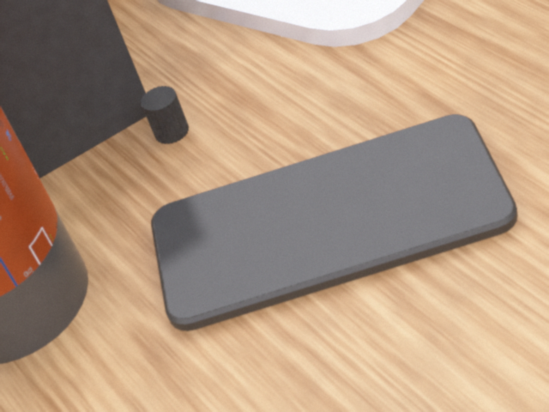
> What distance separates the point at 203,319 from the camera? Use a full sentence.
The z-distance from the camera to the point at 203,319 is 49.1 cm.
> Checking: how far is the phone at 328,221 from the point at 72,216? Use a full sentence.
The segment joining the phone at 328,221 and the point at 72,216 has a length of 13.7 cm.
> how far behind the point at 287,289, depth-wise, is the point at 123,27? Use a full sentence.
Taking the point at 287,289 as the reference, the point at 123,27 is farther away by 18.1 cm.
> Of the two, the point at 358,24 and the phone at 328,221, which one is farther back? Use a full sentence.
Of the point at 358,24 and the phone at 328,221, the one sitting further away is the point at 358,24.
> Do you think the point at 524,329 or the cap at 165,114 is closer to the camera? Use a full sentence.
In this photo, of the point at 524,329 and the cap at 165,114, the one closer to the camera is the point at 524,329.
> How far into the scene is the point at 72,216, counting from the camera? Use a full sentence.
The camera is separated from the point at 72,216 by 56.6 cm.
